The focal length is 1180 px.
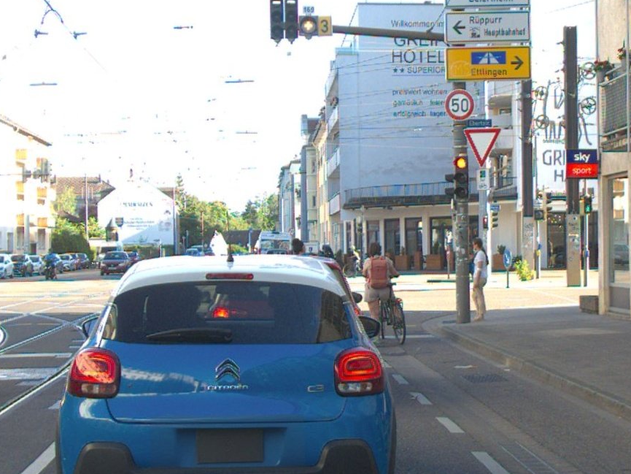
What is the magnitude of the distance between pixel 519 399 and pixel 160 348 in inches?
283

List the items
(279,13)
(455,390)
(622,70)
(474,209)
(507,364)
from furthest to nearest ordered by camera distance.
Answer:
(474,209), (279,13), (622,70), (507,364), (455,390)

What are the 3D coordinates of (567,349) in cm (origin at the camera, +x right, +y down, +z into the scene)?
(341, 145, 1583)

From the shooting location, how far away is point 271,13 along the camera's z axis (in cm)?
2304

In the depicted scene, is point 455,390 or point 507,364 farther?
point 507,364

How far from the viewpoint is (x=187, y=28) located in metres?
23.4

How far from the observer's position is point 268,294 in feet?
19.1

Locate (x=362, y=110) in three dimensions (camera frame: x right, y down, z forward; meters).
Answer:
(3.00, -7.56, 73.97)

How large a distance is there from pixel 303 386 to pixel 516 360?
33.9ft

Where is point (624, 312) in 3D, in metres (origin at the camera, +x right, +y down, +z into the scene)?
(5.80, 1.35, 21.93)

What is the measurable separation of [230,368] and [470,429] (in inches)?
204

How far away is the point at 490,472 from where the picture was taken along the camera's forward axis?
824cm

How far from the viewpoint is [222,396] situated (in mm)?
5558

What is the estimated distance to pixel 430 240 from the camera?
70.4 meters

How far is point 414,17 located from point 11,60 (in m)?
30.5

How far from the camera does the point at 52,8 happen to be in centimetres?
1955

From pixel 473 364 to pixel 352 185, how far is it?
191ft

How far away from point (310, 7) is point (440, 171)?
5170 cm

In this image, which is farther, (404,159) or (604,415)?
(404,159)

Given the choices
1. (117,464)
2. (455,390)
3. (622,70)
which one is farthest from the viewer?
(622,70)

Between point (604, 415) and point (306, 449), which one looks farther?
point (604, 415)

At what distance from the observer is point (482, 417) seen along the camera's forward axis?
11158mm

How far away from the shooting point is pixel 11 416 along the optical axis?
1096 centimetres
